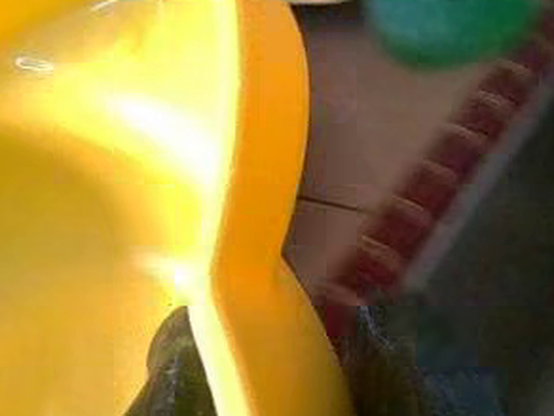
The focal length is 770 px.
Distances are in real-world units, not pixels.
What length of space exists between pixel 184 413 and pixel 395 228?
0.597 ft

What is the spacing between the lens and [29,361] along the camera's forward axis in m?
0.144

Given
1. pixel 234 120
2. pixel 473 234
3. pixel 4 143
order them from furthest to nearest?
pixel 473 234
pixel 4 143
pixel 234 120

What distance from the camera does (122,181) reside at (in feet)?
0.432

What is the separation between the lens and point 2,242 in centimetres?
13.9

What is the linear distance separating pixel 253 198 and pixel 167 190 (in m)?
0.061

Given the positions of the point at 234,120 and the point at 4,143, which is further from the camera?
the point at 4,143

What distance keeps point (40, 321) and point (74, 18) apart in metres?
0.058

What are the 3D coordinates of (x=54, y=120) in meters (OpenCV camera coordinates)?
(-0.038, -0.015, 0.128)

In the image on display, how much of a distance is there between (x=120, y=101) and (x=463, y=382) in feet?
0.258

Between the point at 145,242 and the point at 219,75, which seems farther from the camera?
the point at 145,242

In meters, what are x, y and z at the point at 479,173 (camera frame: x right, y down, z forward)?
(0.067, -0.011, 0.258)

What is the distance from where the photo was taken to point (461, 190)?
9.96 inches

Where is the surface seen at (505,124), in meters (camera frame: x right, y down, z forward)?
(0.078, -0.028, 0.269)

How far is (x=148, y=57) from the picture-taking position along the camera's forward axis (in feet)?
0.399

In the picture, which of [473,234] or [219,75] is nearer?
[219,75]

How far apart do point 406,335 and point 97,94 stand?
0.073 metres

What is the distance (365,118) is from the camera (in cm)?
28.3

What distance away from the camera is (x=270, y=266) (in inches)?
2.90

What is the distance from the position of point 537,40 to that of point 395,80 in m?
0.054

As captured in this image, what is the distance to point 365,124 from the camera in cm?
28.1

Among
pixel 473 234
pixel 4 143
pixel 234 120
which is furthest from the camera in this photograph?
pixel 473 234

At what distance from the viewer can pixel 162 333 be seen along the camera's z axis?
0.081m
